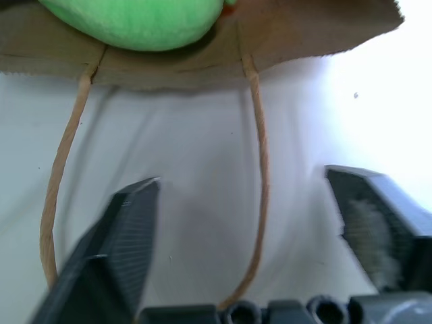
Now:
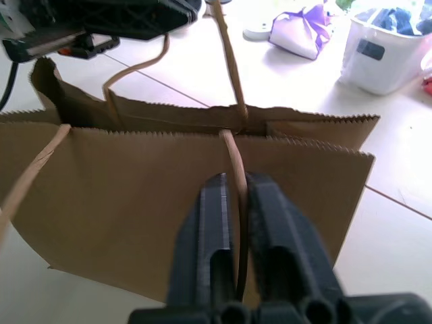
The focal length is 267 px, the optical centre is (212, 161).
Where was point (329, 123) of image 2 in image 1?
out of view
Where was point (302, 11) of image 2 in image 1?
out of view
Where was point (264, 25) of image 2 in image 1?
out of view
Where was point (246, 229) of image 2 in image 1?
on the gripper
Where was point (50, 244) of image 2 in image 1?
out of view
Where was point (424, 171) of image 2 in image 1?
out of view
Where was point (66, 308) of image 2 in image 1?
out of view
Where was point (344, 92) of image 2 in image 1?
out of view
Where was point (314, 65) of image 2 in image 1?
out of view
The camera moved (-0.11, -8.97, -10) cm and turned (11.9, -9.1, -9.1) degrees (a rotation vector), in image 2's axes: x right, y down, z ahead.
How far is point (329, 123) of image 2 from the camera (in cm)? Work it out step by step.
In image 1: out of view, so can't triangulate
Estimated depth ≈ 11.6 cm
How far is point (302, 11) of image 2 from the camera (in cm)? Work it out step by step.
In image 1: out of view, so can't triangulate
Estimated depth ≈ 45.0 cm
